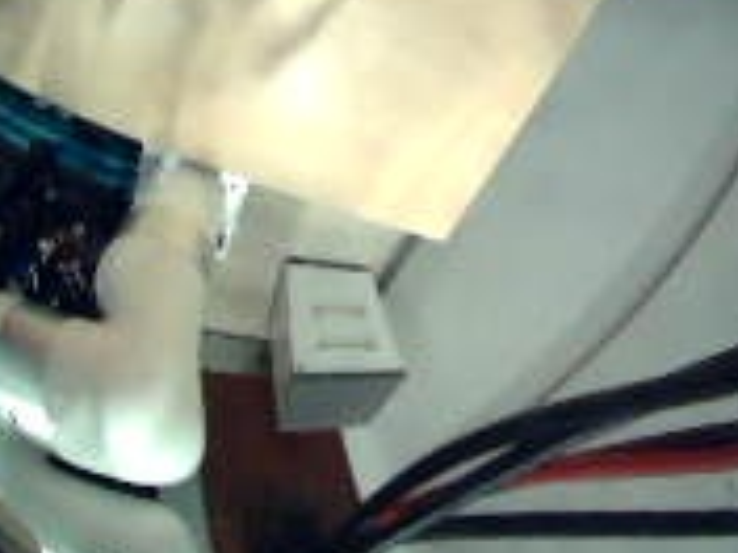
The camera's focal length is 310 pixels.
### distance from the point at (x=463, y=6) to the point at (x=446, y=127) (inches)?
Around 5.6 in.

### Hey, which is nearer the camera, the point at (x=463, y=6) or the point at (x=354, y=421)?
The point at (x=463, y=6).

### Work out which of the point at (x=559, y=169) and the point at (x=685, y=131) is closer to the camera.
The point at (x=685, y=131).

### distance from camera to the point at (x=316, y=211) (inches)?
Around 47.4 in.

